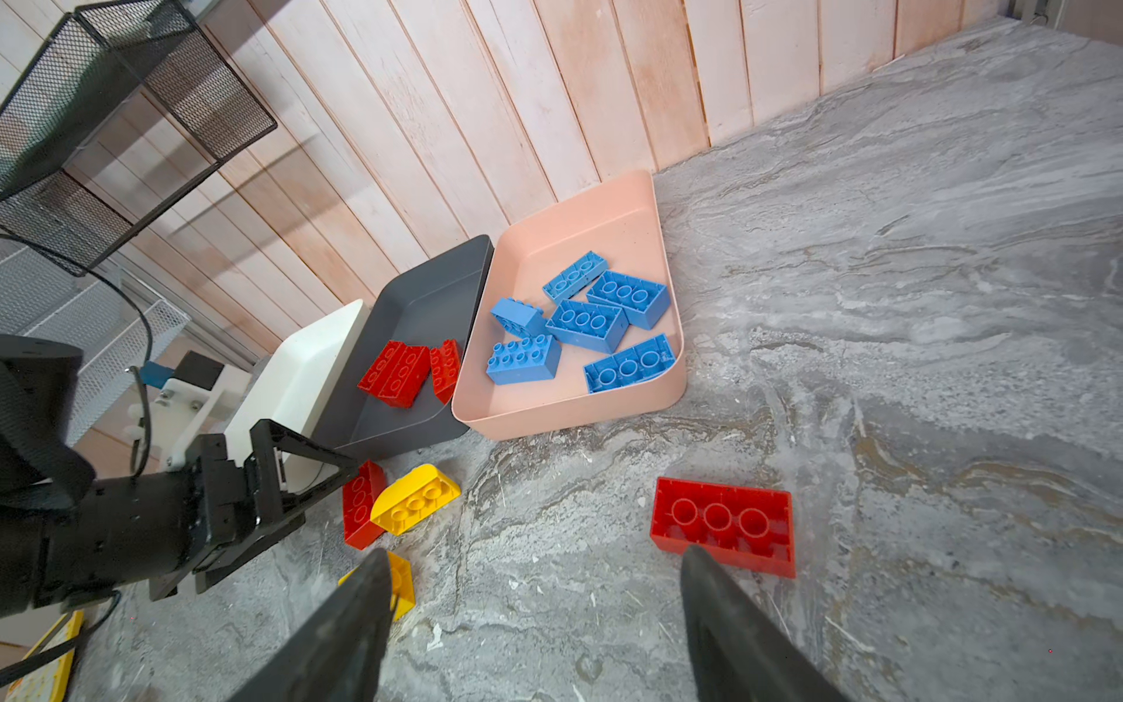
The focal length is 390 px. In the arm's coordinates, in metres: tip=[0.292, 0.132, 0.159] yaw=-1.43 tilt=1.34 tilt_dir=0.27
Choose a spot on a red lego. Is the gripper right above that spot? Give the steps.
Red lego: at (734, 520)
Spot straight below the gripper: (686, 682)
Gap right in the picture ≈ 0.044 m
Gap up in the picture ≈ 0.055 m
Picture right, in the arm's axes = (cos(yaw), sin(yaw)) = (cos(-1.43), sin(-1.43)) = (0.140, -0.990)
Picture up, in the arm's axes = (-sin(yaw), cos(yaw)) = (0.990, 0.140)
Move = gap right × picture right + gap up × picture up = 0.044 × (0.140, -0.990) + 0.055 × (0.990, 0.140) = (0.061, -0.036) m
Target = tip + move = (0.292, 0.132) + (0.061, -0.036) = (0.353, 0.096) m
Length of the move = √(0.061² + (-0.036)²) = 0.071 m
Lined up (within 0.02 m)? 0.071 ≥ 0.02, so no
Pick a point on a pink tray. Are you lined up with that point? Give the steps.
Pink tray: at (606, 220)
Spot straight below the gripper: (686, 682)
Gap right in the picture ≈ 0.026 m, ignoring height (the point only appears left of the landing spot because of the viewpoint)
Gap up in the picture ≈ 0.392 m
Picture right, in the arm's axes = (cos(yaw), sin(yaw)) = (cos(-1.43), sin(-1.43)) = (0.140, -0.990)
Picture up, in the arm's axes = (-sin(yaw), cos(yaw)) = (0.990, 0.140)
Move = gap right × picture right + gap up × picture up = 0.026 × (0.140, -0.990) + 0.392 × (0.990, 0.140) = (0.392, 0.029) m
Target = tip + move = (0.292, 0.132) + (0.392, 0.029) = (0.684, 0.161) m
Length of the move = √(0.392² + 0.029²) = 0.393 m
Lined up (within 0.02 m)? 0.393 ≥ 0.02, so no
